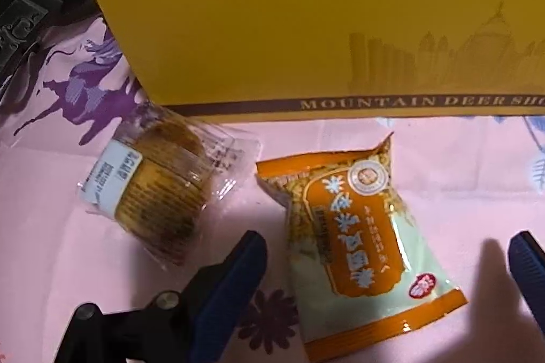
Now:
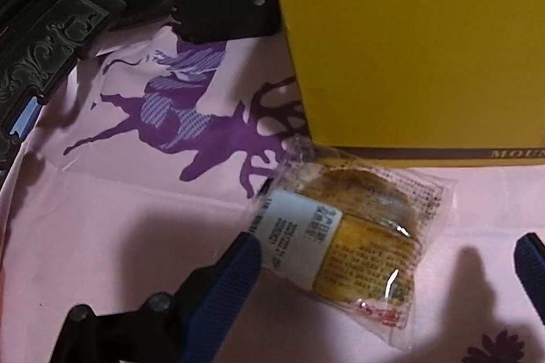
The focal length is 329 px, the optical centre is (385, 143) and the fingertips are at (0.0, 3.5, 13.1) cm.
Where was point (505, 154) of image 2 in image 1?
[316, 105]
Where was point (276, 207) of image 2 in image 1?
[106, 154]
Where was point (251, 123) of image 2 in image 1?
[131, 94]
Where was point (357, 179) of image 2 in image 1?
[160, 129]
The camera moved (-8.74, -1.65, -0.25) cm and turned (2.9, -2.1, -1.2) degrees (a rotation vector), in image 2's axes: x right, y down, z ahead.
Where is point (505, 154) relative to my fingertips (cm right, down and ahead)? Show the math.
In image 1: (316, 105)
Lens distortion: small
Without the rotation = (316, 105) rotated by (-2.9, 2.1, 1.2) degrees = (329, 121)
Shift in x = 329 - 505 = -176 px
Pixels from centre = 329 - 385 = -56 px
Depth = (focal length * move right - pixels from centre * move ahead) / shift = (329 * (-8.74) - (-56) * (-0.25)) / (-176) = (-2875.46 - 14) / (-176) = -2889.46 / (-176) = 16.4 cm
Right of the camera ≈ 6.3 cm
Down from the camera ≈ 0.6 cm
Offset = (right, down, depth) - fingertips = (6.3, 0.6, 16.4) - (0.0, 3.5, 13.1) = (6.3, -2.9, 3.3) cm
Between the fingers? no
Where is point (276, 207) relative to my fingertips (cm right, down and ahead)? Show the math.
In image 1: (106, 154)
Lens distortion: too large to triangulate
Depth ≈ 12.2 cm
Right of the camera ≈ -4.3 cm
Down from the camera ≈ 2.5 cm
Offset = (right, down, depth) - fingertips = (-4.3, 2.5, 12.2) - (0.0, 3.5, 13.1) = (-4.3, -1.0, -0.9) cm
Between the fingers? maybe
